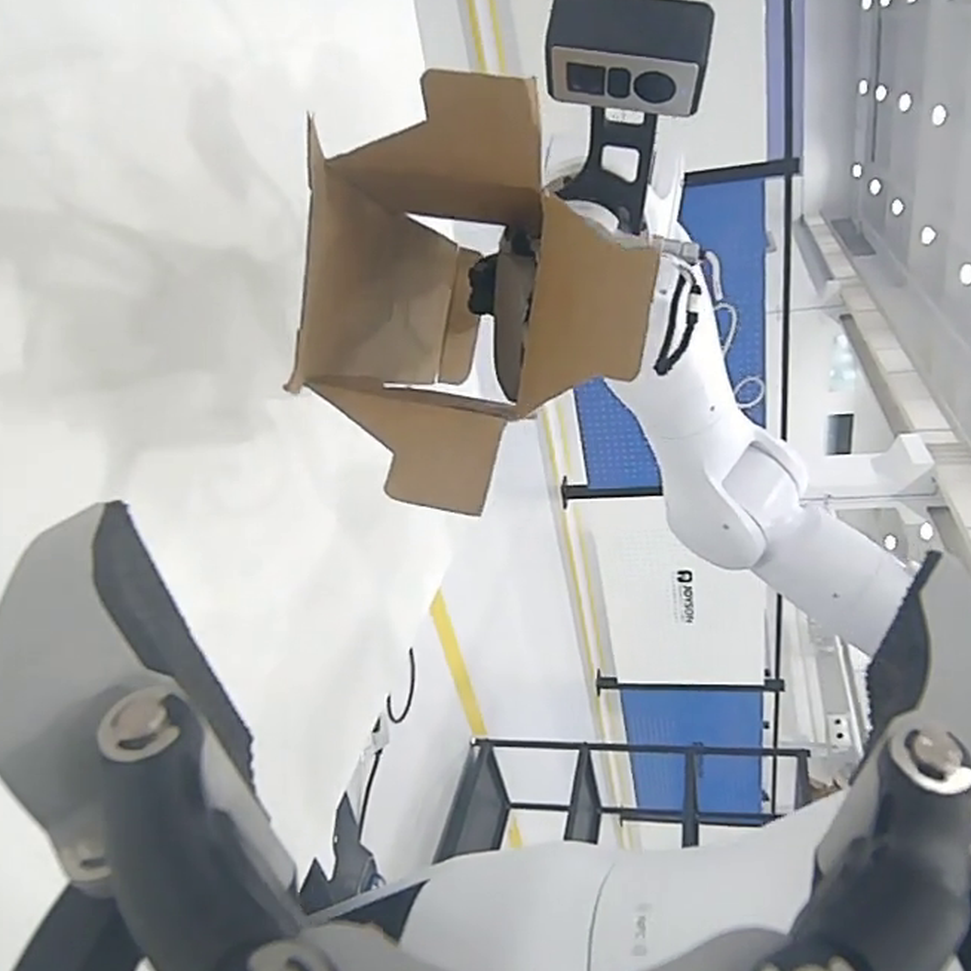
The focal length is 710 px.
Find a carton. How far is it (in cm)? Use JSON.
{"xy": [389, 324], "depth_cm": 29.6}
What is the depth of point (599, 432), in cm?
357.0
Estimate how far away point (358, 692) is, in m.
0.53
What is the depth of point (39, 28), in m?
0.26
